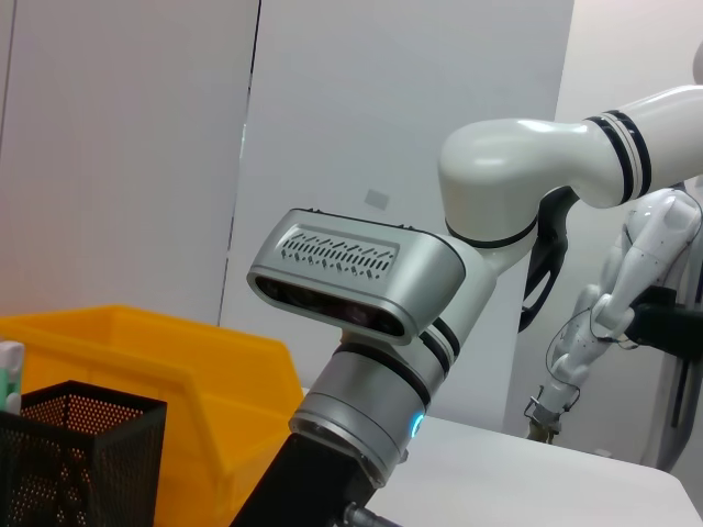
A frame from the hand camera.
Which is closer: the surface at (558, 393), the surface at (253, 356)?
the surface at (253, 356)

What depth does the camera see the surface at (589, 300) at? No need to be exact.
2.0 metres

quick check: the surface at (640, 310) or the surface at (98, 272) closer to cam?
the surface at (98, 272)

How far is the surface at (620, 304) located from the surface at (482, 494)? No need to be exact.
1.3 metres

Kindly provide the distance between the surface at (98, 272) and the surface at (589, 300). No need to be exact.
1.7 metres

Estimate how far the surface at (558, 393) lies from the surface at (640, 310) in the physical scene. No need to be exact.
0.3 metres

